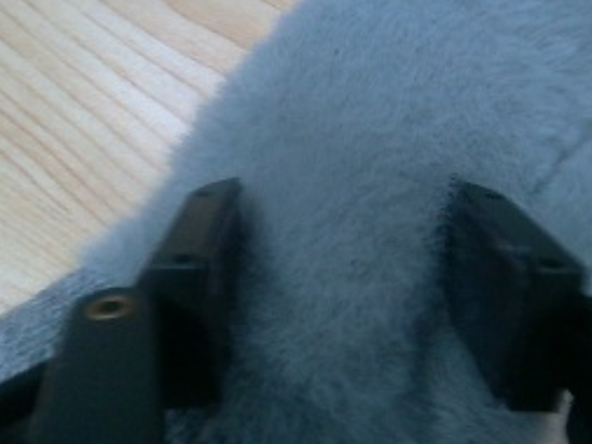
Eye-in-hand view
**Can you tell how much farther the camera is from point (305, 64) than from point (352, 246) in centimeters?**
around 3.2 cm

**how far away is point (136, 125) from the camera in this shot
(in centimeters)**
around 14.0 cm

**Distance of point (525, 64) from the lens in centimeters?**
around 12.7 cm

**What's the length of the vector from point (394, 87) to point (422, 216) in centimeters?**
around 3.6 cm

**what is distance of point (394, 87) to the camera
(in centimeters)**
around 12.2 cm

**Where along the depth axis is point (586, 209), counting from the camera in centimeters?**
around 10.9 cm

